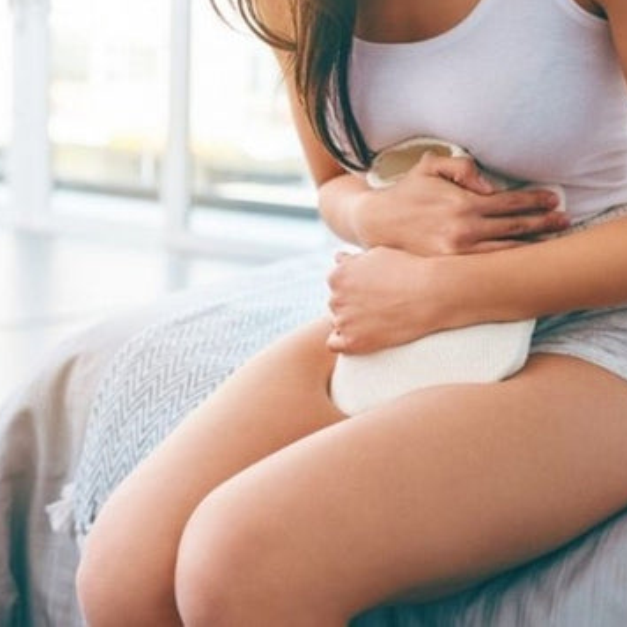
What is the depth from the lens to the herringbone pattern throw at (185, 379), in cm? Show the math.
Edge pixels: (72, 497), (328, 255)
Physical span across the line of sight ≈ 36.0 cm
Span in the image = √((328 − 72)² + (497 − 255)²) = 352 px
Focal length ≈ 1310 px
Depth = focal length × physical span ÷ span in the image = 1310 × 36.0 ÷ 352 = 134.0 cm
